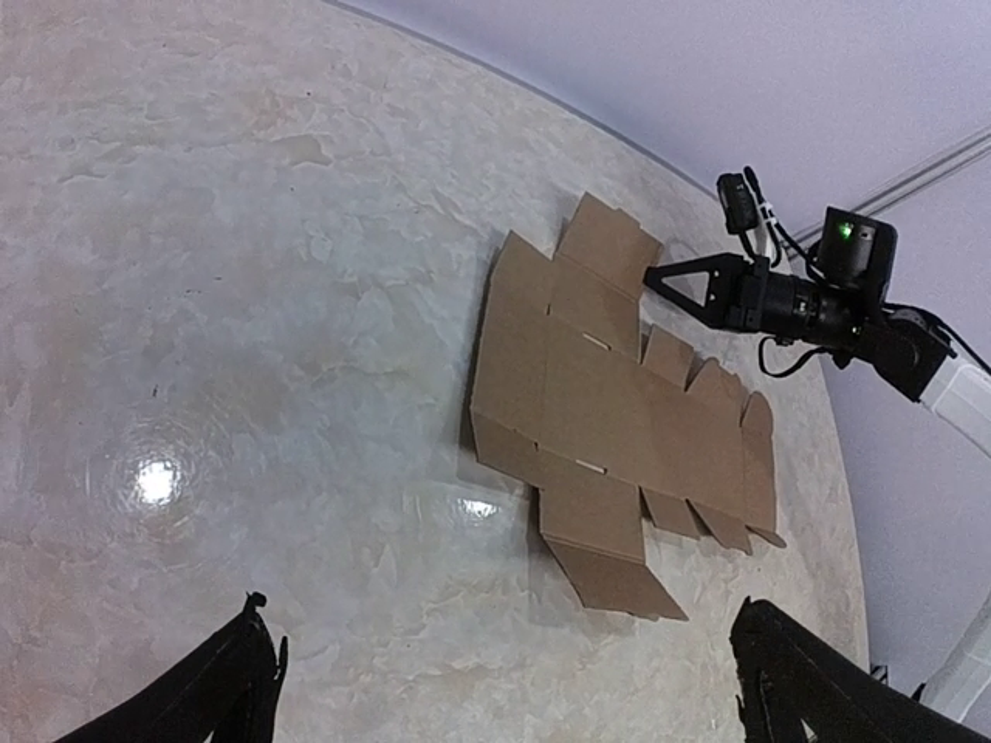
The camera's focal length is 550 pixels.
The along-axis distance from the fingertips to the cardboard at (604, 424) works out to 28 cm.
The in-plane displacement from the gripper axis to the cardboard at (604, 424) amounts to 8 cm to the right and 12 cm down.
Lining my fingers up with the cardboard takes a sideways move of 8 cm to the right.
